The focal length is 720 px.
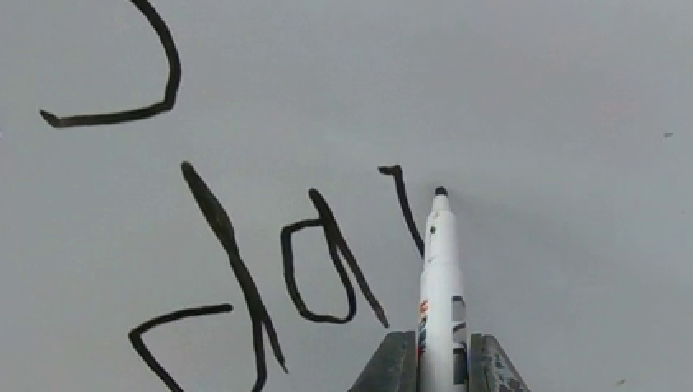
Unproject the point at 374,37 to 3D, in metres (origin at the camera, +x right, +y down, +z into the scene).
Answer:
(0.007, -0.036, 0.164)

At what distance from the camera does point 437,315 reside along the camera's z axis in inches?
5.50

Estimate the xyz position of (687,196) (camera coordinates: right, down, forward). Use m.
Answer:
(0.103, 0.000, 0.203)

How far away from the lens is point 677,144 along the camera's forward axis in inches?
7.63

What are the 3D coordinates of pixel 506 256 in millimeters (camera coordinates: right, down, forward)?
(46, 17, 199)

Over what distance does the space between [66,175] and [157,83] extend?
2.9 centimetres

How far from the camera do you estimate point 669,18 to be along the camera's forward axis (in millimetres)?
176

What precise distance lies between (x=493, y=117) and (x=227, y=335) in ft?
0.292

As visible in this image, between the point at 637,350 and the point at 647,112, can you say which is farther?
the point at 637,350

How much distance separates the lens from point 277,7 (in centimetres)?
15.7

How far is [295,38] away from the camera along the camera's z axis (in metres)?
0.161

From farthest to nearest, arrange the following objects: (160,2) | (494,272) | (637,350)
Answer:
1. (637,350)
2. (494,272)
3. (160,2)

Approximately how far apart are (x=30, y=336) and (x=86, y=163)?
4.8 cm

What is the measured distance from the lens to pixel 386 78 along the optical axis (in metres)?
0.168

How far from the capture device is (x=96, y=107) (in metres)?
0.160

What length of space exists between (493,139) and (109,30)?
0.298 feet

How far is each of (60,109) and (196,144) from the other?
0.091ft

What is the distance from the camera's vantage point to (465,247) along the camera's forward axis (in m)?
0.194

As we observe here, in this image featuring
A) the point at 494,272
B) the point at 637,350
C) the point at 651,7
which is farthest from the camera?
the point at 637,350

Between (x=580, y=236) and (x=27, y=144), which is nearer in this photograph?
(x=27, y=144)

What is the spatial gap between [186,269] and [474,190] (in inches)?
2.96

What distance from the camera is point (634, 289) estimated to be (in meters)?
0.216

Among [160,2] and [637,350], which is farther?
[637,350]
